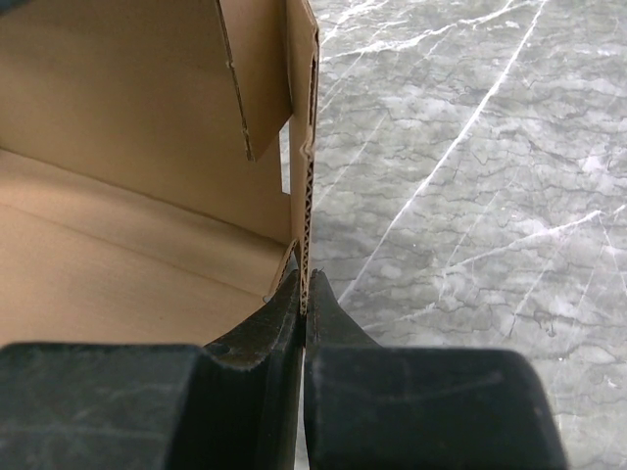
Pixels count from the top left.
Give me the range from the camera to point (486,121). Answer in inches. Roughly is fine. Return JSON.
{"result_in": 9}
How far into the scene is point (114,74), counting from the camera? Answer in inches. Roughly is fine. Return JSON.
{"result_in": 5}
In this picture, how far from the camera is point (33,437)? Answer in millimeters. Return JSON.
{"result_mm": 29}
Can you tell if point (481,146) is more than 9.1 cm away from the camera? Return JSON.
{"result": true}
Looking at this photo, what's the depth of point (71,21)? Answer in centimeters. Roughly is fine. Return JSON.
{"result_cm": 12}
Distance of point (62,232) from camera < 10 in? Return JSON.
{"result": true}
